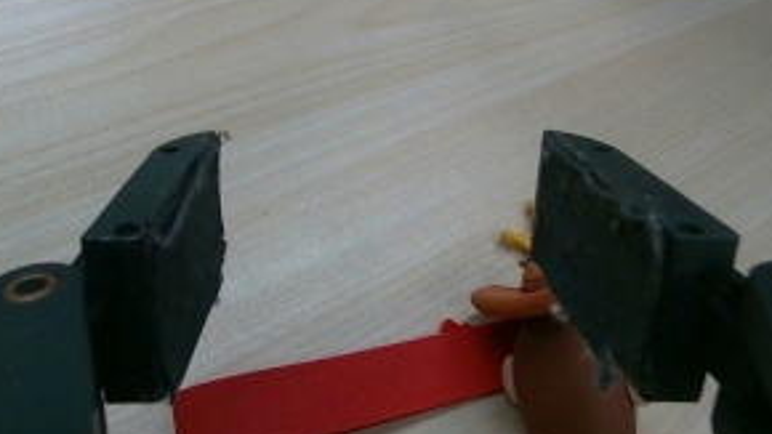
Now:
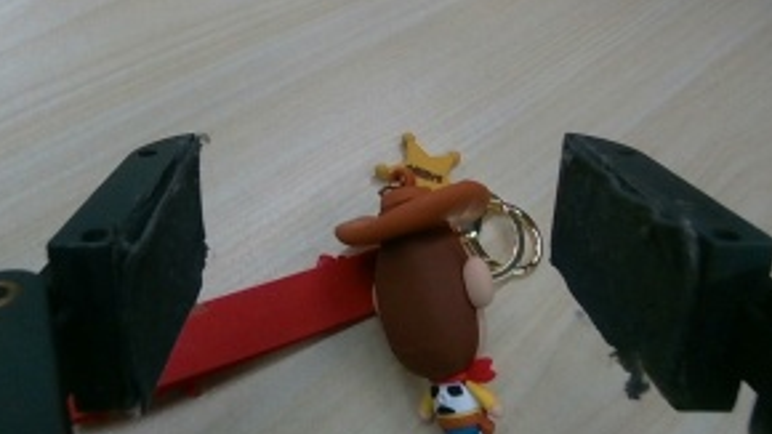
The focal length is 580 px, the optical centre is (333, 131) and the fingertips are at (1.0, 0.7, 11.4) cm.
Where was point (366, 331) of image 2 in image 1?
[492, 409]
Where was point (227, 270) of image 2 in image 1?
[348, 324]
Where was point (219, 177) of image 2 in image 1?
[340, 223]
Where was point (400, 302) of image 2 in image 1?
[544, 386]
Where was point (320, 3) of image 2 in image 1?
[443, 57]
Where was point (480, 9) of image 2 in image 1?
[602, 79]
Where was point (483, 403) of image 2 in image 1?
out of view
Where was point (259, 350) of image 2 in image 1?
[379, 418]
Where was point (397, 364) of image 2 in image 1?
out of view
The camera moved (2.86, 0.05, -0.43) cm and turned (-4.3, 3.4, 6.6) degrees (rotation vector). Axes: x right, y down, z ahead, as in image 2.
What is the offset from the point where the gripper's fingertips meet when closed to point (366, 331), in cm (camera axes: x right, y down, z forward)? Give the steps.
Same point in image 1: (492, 409)
Lens distortion: small
Corrected for the turn = (492, 409) rotated by (4.3, -3.4, -6.6) degrees = (478, 337)
Shift in x = 478 - 366 = 112 px
Pixels from centre = 478 - 333 = 145 px
Depth = (focal length * move right - pixels from centre * move ahead) / shift = (580 * 2.86 - 145 * (-0.43)) / 112 = (1658.8 - (-62.35)) / 112 = 1721.15 / 112 = 15.4 cm
Right of the camera = (x - centre x) * depth / focal length = (366 - 333) * 15.4 / 580 = 0.9 cm
Down from the camera = (y - centre y) * depth / focal length = (331 - 131) * 15.4 / 580 = 5.3 cm
From the fingertips = (right, down, depth) - fingertips = (0.9, 5.3, 15.4) - (1.0, 0.7, 11.4) = (-0.1, 4.6, 4.0) cm
Would closing now pinch that exact spot? no
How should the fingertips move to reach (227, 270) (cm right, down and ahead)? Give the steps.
Same point in image 1: (348, 324)
Lens distortion: small
Corrected for the turn = (348, 324) rotated by (4.3, -3.4, -6.6) degrees = (333, 276)
Shift in x = 333 - 227 = 106 px
Pixels from centre = 333 - 333 = 0 px
Depth = (focal length * move right - pixels from centre * move ahead) / shift = (580 * 2.86 - 0 * (-0.43)) / 106 = (1658.8 - 0) / 106 = 1658.8 / 106 = 15.6 cm
Right of the camera = (x - centre x) * depth / focal length = (227 - 333) * 15.6 / 580 = -2.9 cm
Down from the camera = (y - centre y) * depth / focal length = (270 - 131) * 15.6 / 580 = 3.7 cm
From the fingertips = (right, down, depth) - fingertips = (-2.9, 3.7, 15.6) - (1.0, 0.7, 11.4) = (-3.9, 3.0, 4.2) cm
Would closing now pinch that exact spot? no
